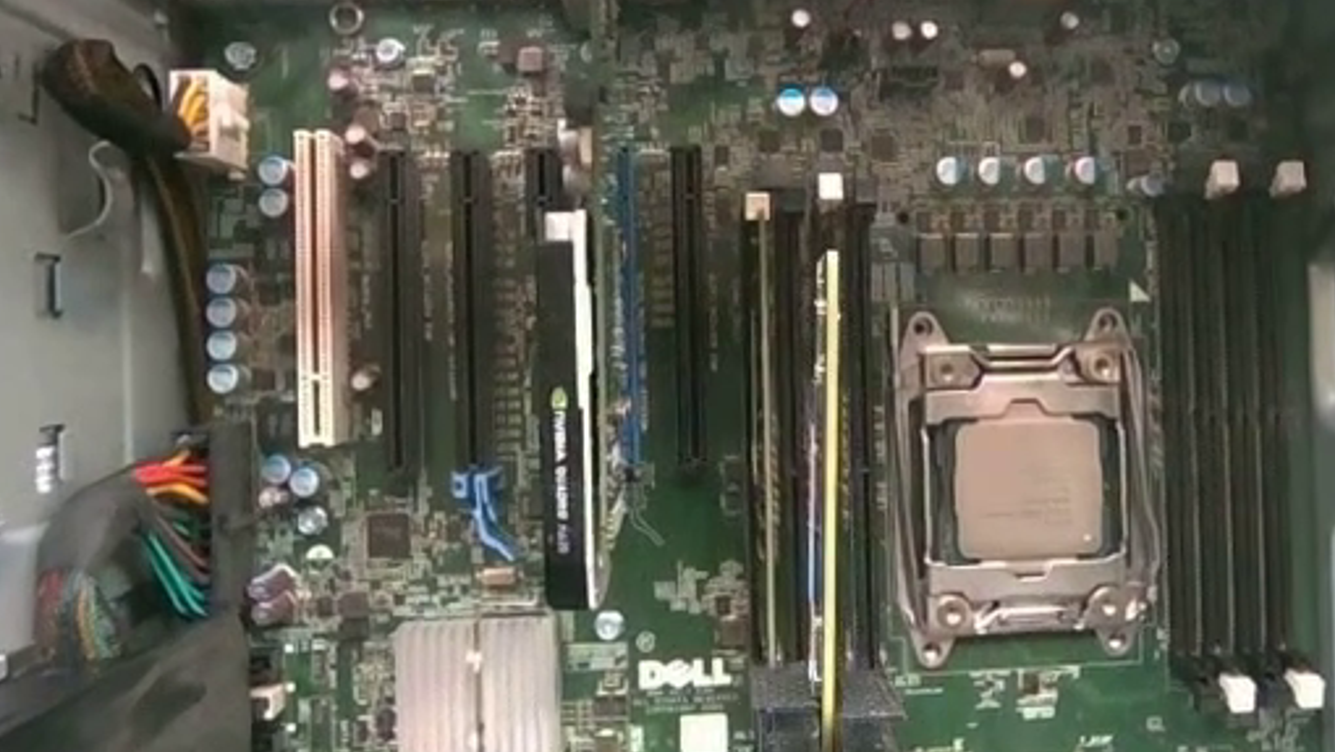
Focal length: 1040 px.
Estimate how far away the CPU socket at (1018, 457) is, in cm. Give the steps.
Physical span ~ 8.3 cm
Edges: (1012, 344), (1029, 632)
Apparent span = sqrt((1029 - 1012)**2 + (632 - 344)**2) = 289 px
Depth = focal length * physical span / apparent span = 1040 * 8.3 / 289 = 29.9 cm
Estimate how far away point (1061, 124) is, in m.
0.309
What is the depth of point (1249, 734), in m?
0.308
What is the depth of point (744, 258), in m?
0.297
